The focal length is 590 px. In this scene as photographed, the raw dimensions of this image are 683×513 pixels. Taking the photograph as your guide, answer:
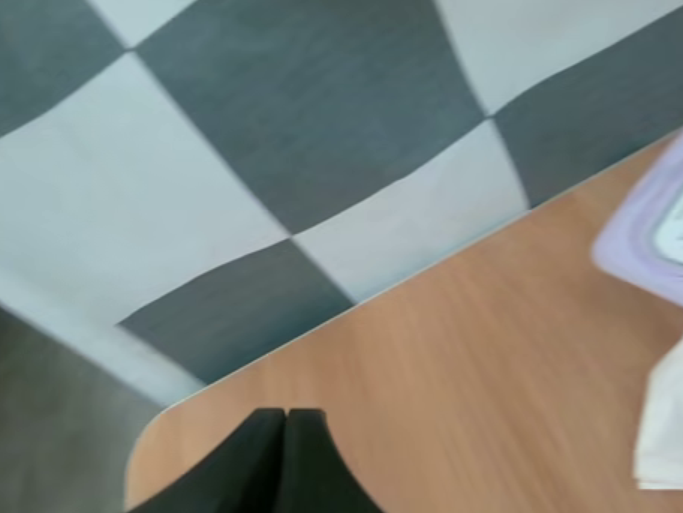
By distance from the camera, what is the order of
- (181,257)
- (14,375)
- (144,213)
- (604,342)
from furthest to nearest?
(14,375)
(181,257)
(144,213)
(604,342)

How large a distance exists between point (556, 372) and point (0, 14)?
365 millimetres

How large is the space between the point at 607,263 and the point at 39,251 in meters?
0.353

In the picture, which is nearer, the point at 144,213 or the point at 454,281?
the point at 144,213

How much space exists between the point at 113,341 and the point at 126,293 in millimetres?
57

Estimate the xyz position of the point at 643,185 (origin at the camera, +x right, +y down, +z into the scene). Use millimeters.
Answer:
(165, -39, 317)

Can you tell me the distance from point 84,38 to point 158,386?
0.302 metres

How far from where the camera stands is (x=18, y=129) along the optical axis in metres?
0.335

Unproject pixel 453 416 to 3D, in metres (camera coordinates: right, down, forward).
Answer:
(0.073, 0.105, 0.377)

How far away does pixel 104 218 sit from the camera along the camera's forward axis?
38.3 cm

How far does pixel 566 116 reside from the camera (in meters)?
0.398

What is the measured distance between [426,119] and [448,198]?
0.067m

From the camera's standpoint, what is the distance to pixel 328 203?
0.404 metres

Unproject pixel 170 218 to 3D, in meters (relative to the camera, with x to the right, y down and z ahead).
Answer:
(-0.114, -0.025, 0.391)

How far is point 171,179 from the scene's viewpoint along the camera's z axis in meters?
0.371

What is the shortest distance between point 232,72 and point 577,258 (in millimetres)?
255

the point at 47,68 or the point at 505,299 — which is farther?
the point at 505,299

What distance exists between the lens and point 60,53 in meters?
0.312

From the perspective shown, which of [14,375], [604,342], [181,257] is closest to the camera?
[604,342]

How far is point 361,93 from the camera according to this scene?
35.7 cm

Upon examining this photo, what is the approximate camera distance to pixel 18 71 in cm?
31.4

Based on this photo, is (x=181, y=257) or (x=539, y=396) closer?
(x=539, y=396)

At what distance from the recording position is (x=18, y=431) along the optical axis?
2018 millimetres
